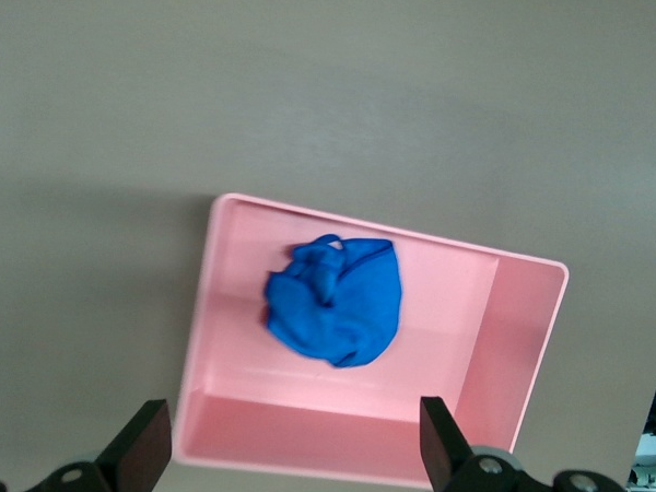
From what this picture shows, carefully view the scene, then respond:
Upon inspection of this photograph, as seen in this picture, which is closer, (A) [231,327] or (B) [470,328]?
(A) [231,327]

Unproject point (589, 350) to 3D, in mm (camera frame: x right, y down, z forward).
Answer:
(327, 131, 527)

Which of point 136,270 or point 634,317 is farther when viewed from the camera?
point 634,317

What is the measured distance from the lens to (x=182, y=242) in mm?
432

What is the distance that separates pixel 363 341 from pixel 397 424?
0.13 m

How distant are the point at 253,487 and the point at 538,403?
0.37m

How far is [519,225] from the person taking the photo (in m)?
0.48

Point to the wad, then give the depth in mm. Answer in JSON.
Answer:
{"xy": [336, 299], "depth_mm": 417}

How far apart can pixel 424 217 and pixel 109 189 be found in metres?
0.33

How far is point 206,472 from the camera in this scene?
483 millimetres

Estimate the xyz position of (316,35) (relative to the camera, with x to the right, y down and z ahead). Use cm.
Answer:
(-1.1, -20.6, 41.4)

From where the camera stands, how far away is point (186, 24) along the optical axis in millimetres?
396

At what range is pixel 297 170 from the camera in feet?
1.43

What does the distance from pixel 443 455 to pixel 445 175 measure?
379mm

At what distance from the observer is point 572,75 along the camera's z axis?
45.9 cm

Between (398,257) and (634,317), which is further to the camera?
(634,317)

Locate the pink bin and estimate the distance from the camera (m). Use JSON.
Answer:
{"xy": [451, 315], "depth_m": 0.489}

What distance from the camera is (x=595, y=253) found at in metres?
0.50

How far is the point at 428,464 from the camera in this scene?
0.14 meters
